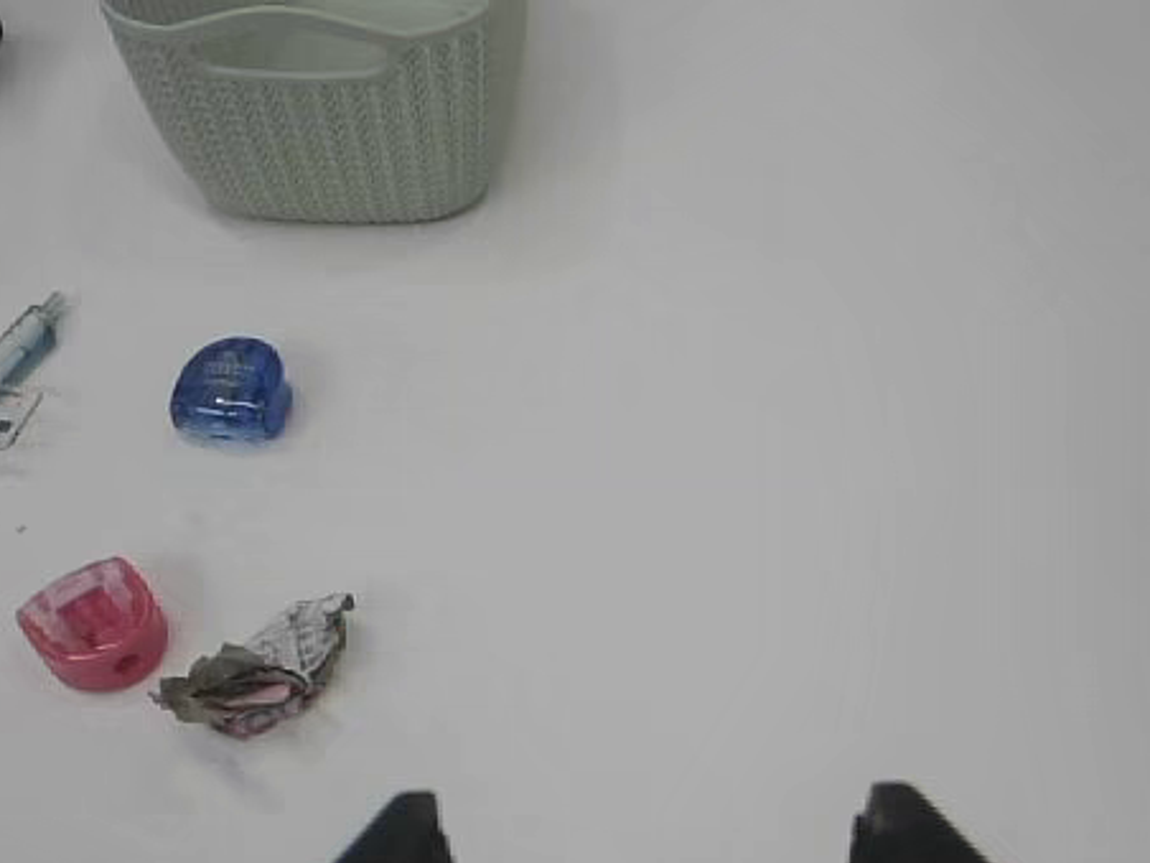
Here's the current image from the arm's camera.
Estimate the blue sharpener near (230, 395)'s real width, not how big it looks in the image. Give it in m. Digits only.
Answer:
0.038
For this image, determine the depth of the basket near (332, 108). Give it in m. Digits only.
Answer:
0.469
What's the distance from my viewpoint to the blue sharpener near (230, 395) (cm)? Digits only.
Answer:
44.3
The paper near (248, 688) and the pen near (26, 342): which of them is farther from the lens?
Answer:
pen
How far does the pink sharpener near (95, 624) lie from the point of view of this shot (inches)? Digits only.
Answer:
15.1
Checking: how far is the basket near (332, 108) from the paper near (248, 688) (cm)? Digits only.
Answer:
23.1
